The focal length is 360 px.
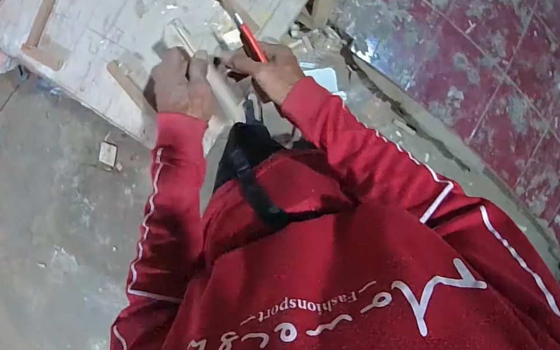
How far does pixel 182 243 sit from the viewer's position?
1.211 ft

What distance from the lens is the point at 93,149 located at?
4.376ft

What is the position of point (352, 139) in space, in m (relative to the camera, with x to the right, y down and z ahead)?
(0.082, -0.039, 0.396)

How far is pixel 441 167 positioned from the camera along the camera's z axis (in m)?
1.321

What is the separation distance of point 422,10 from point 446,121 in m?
0.379

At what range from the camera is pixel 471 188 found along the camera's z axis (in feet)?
4.184

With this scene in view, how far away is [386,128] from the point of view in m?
1.268

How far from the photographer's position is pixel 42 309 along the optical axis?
157.6cm

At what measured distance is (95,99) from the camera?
0.536 meters

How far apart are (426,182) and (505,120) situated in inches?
43.19

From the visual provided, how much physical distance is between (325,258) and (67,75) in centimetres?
51.6

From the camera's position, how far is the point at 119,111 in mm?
546

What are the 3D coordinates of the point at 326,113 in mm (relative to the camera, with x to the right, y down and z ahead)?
(54, -68, 403)

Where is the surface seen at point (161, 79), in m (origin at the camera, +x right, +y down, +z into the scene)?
(-0.137, -0.114, 0.398)

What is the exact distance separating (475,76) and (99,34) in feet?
3.880

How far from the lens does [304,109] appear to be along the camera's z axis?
0.420 metres
